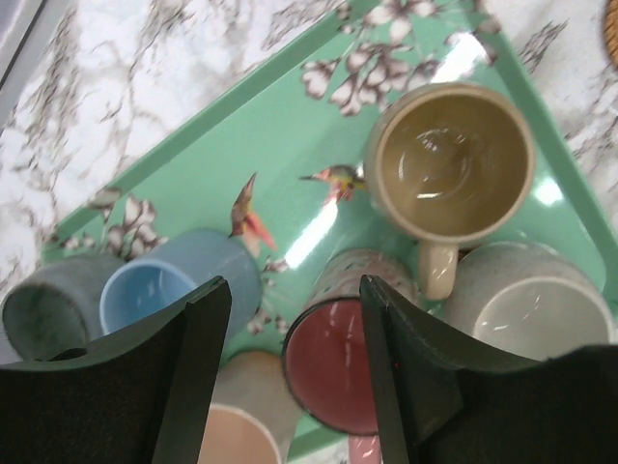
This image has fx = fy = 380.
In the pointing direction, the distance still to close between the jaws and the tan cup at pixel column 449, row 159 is 5.7 inches.
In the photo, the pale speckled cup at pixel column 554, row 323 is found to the right of the gripper.
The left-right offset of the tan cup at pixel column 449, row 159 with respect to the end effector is 4.4 inches right.
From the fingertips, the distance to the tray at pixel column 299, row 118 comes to 7.7 inches.
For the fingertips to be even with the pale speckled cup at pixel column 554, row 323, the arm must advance 1.4 inches.
